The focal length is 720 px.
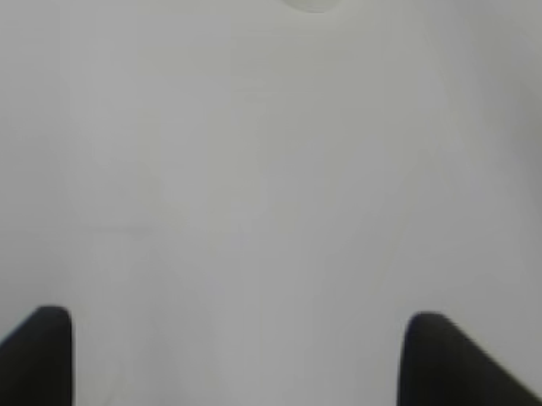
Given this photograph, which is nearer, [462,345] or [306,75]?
[462,345]

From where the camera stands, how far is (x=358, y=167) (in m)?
0.45

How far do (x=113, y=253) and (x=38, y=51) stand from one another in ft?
0.55

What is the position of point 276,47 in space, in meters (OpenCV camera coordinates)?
(0.004, -0.109, 0.500)

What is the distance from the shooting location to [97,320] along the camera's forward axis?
1.204ft

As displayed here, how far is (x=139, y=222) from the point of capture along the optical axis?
1.324ft

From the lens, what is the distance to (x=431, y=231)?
423mm

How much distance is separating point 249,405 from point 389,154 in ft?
0.60

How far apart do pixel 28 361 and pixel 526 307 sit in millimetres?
347

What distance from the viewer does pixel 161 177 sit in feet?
1.39

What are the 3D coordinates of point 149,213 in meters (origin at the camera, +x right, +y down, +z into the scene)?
(-0.069, 0.006, 0.407)

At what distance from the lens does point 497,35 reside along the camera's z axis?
1.744ft

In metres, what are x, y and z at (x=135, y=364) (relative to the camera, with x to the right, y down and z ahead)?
(-0.067, 0.079, 0.356)

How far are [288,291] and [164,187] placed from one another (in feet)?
0.32

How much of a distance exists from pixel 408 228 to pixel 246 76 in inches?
5.91

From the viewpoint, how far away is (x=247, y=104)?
18.33 inches

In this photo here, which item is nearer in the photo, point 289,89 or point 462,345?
point 462,345

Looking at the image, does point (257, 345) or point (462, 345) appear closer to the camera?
point (462, 345)

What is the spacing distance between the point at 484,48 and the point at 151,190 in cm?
26.7

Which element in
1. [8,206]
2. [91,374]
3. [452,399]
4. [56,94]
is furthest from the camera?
[56,94]

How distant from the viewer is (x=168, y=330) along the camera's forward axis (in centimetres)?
36.9

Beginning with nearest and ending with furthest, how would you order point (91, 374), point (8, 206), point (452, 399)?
point (452, 399) → point (91, 374) → point (8, 206)

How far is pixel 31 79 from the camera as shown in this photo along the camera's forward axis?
1.500 feet
